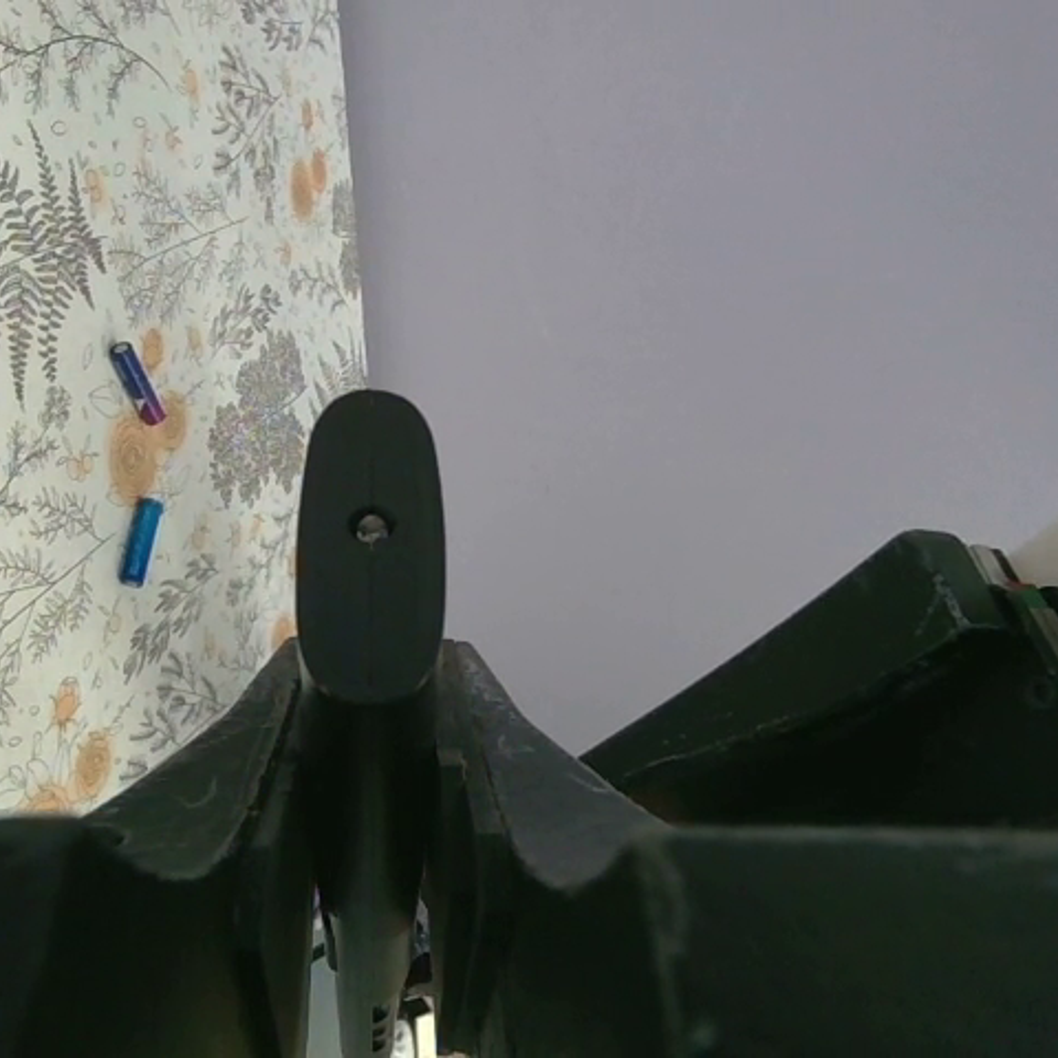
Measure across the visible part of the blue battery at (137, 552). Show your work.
Actual size ≈ 4.2 cm
Opposite edges: (130, 585), (151, 499)
Size in the image = √((151 − 130)² + (585 − 499)²) = 89 px
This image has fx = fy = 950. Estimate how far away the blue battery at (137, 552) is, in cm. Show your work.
Distance from the camera = focal length × actual size / size in the image = 950 × 4.2 / 89 = 44.8 cm
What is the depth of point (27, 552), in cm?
37.6
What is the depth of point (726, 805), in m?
0.187
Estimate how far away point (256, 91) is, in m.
0.564
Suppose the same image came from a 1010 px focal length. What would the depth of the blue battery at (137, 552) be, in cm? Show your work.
Distance from the camera = focal length × actual size / size in the image = 1010 × 4.2 / 89 = 47.7 cm
